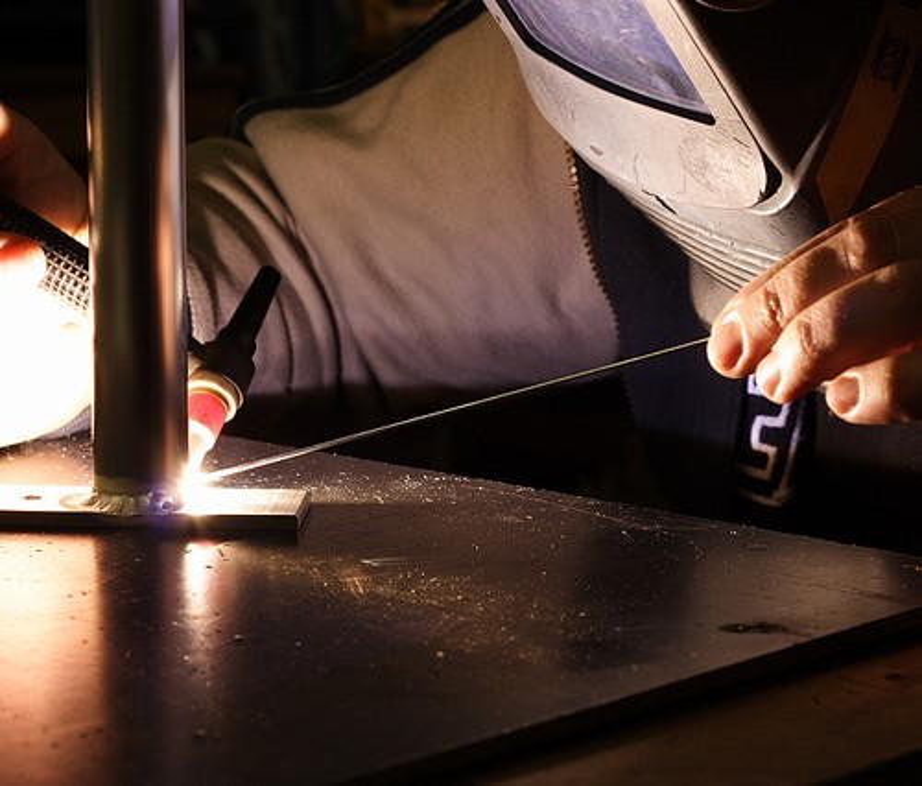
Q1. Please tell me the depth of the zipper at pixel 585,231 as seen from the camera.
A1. roughly 116.5 cm

